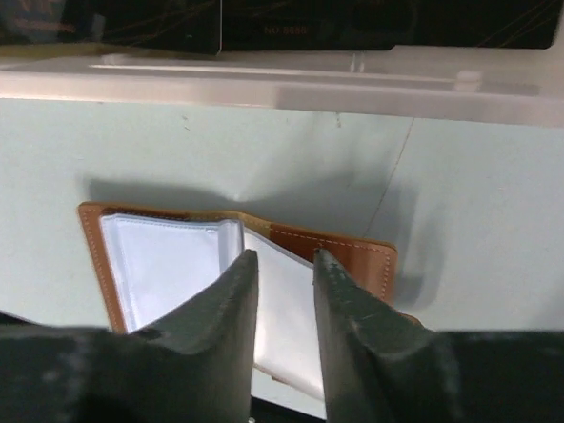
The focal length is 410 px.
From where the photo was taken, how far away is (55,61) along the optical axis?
0.15 meters

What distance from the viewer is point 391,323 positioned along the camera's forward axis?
8.2 centimetres

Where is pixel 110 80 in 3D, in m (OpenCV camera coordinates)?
(-0.049, -0.037, 0.117)

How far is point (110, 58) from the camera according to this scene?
14.4 centimetres

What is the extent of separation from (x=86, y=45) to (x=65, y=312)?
174mm

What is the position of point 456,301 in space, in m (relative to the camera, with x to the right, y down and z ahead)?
(0.087, 0.045, 0.203)

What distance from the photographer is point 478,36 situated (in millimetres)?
141

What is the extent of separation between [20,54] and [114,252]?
0.11 meters

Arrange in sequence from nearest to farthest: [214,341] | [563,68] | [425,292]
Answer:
[214,341]
[563,68]
[425,292]

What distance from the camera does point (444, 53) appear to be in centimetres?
14.7

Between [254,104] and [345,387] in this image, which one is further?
[254,104]

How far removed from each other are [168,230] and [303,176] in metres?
0.08

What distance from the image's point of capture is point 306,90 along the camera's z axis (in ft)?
0.36

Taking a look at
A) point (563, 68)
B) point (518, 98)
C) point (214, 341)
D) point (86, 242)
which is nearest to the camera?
point (214, 341)

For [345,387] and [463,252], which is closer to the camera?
[345,387]

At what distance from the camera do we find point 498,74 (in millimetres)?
147

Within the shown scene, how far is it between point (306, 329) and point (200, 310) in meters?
0.14

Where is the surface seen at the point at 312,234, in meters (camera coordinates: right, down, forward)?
(0.015, 0.011, 0.193)

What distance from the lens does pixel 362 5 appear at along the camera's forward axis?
0.14 meters

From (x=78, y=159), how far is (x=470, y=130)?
0.18m

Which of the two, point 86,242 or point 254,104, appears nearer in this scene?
point 254,104

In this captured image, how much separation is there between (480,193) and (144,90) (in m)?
0.14

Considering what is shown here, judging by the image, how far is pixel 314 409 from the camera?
255 mm
